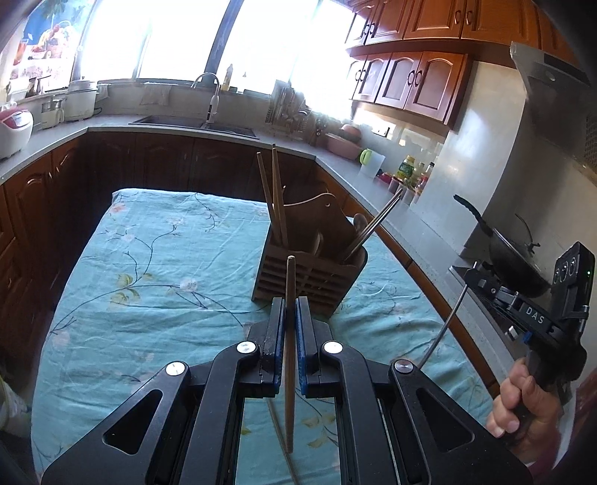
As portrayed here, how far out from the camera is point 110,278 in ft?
0.952

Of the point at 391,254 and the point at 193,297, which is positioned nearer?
the point at 193,297

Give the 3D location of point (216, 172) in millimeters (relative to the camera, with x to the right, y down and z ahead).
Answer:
(-405, -413, 1227)

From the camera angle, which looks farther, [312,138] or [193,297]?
[312,138]

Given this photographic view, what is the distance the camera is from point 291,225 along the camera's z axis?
1.145 ft

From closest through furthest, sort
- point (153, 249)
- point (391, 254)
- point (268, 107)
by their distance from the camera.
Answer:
point (153, 249)
point (391, 254)
point (268, 107)

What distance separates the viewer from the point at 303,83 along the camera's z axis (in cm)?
161.2

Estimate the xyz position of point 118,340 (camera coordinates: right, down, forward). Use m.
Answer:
(-0.221, 0.125, 0.222)

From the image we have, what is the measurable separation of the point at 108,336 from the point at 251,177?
1195mm

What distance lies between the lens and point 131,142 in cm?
96.8

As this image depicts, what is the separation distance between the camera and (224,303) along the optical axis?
34.1cm

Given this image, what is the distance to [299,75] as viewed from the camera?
1.563m

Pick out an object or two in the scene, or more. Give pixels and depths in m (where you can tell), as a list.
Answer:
- black wok (515, 257)
- wooden slatted utensil holder (313, 272): 0.328 m
- grey counter (168, 127): 1.009 m
- teal flowered tablecloth (157, 269): 0.346 m
- wooden chopstick (289, 358)
- sink (194, 121): 1.337 m

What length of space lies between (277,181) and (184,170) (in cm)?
111.8

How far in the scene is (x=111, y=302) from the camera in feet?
0.848

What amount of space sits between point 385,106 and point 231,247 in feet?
4.255

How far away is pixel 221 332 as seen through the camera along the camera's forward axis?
29.7cm

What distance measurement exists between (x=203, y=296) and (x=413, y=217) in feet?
3.009
